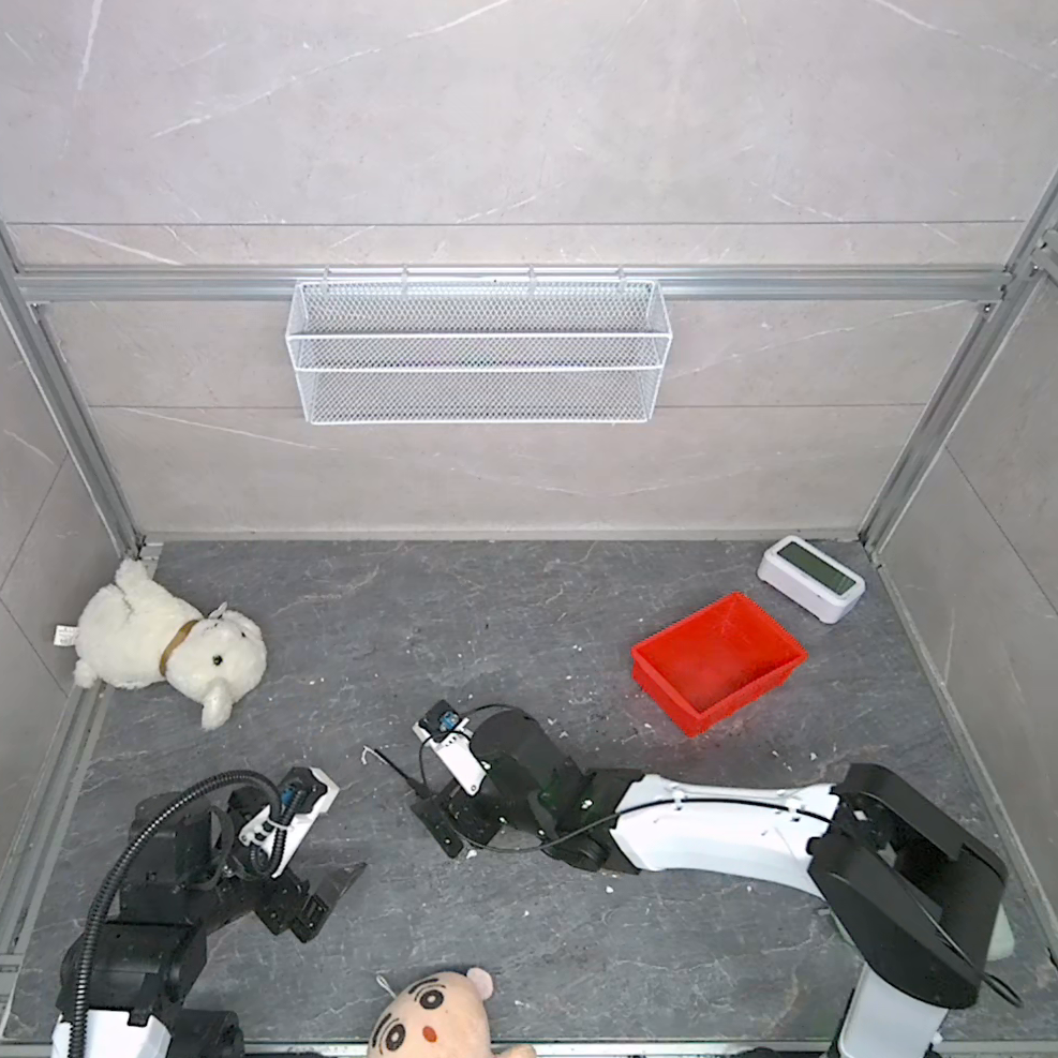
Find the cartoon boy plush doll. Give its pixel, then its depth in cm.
(431, 1047), 69.6 cm
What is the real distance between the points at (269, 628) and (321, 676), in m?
0.120
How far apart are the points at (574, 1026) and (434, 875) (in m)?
0.213
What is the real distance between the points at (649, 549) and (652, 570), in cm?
5.0
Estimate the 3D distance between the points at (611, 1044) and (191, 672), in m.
0.644
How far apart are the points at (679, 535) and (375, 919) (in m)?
0.758
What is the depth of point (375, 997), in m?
0.808
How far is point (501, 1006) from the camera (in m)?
0.806
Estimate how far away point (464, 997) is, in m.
0.745
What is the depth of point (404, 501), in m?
1.231
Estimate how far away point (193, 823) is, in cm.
60.2
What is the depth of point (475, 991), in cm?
76.3
